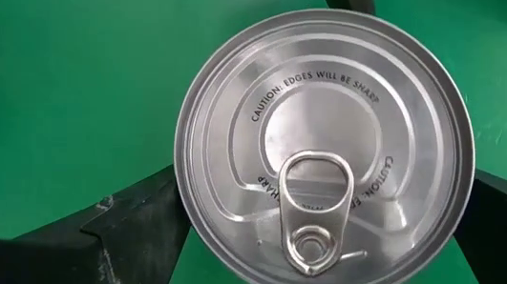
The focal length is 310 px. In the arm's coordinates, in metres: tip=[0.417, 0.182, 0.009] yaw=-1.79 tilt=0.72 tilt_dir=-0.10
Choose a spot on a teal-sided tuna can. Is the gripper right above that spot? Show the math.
Teal-sided tuna can: pixel (325, 131)
Where the gripper would land: (326, 175)
Offset right in the picture: about 0.000 m
Offset up in the picture: about 0.009 m
Picture right, in the arm's axes = (cos(yaw), sin(yaw)) = (cos(-1.79), sin(-1.79)) = (-0.217, -0.976)
Picture up, in the arm's axes = (-sin(yaw), cos(yaw)) = (0.976, -0.217)
Move = offset right * picture right + offset up * picture up = 0.000 * (-0.217, -0.976) + 0.009 * (0.976, -0.217) = (0.009, -0.002) m
New position = tip + move = (0.417, 0.182) + (0.009, -0.002) = (0.426, 0.180) m
Distance to move = sqrt(0.009^2 + (-0.002)^2) = 0.009 m
Lined up (within 0.02 m)? 0.009 < 0.02, so yes
